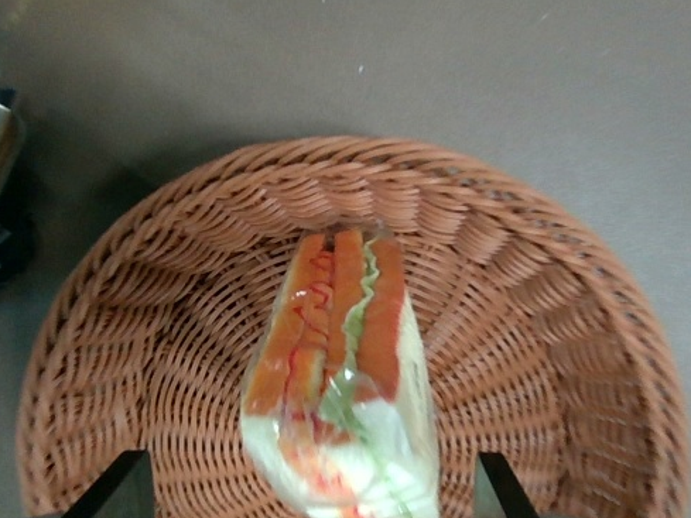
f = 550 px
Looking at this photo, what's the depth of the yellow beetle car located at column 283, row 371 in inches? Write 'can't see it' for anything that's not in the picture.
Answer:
can't see it
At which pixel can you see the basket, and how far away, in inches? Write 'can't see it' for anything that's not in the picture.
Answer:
column 539, row 308, 9.9 inches
